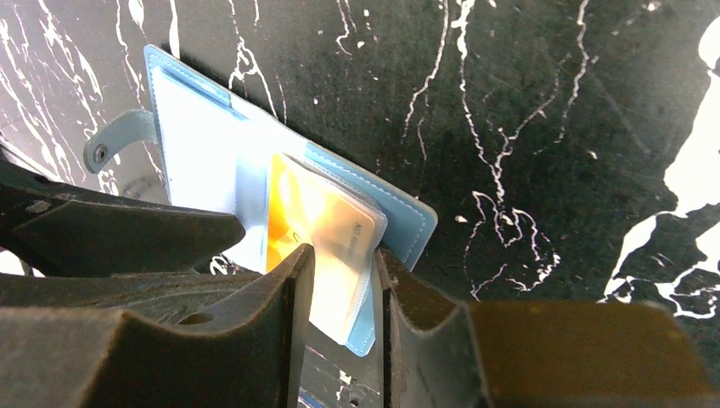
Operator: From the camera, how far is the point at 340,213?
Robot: About 14.4 cm from the camera.
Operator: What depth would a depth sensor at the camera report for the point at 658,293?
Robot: I'd say 10.1 cm.
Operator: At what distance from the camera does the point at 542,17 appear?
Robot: Maybe 8.6 cm.
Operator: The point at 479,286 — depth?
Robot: About 13.5 cm from the camera.
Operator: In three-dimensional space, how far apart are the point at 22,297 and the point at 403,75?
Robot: Estimated: 12.3 cm.
